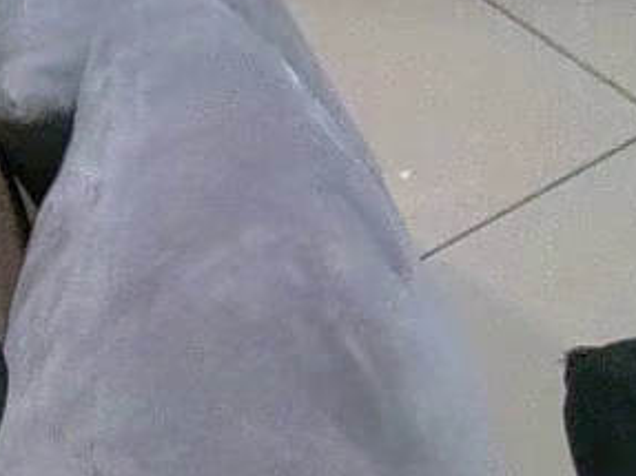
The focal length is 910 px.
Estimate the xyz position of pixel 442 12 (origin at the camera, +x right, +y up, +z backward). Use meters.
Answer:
(0.113, 0.210, -0.884)

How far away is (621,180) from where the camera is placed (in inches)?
29.78

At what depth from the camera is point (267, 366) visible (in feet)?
0.53

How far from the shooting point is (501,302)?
68.0 centimetres

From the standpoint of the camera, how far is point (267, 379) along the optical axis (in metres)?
0.16

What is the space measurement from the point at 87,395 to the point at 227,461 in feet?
0.09

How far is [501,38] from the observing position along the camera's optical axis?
861 millimetres

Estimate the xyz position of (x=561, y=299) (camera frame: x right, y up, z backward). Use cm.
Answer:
(17.4, -4.6, -68.0)

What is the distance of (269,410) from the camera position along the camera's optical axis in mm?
155

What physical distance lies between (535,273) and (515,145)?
0.440 feet

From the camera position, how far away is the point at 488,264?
70.2cm

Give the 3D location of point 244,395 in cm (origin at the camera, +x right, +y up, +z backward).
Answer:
(-1.3, -2.7, -15.5)

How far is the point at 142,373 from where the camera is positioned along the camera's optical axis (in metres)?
0.16

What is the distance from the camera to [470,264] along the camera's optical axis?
70.3 centimetres
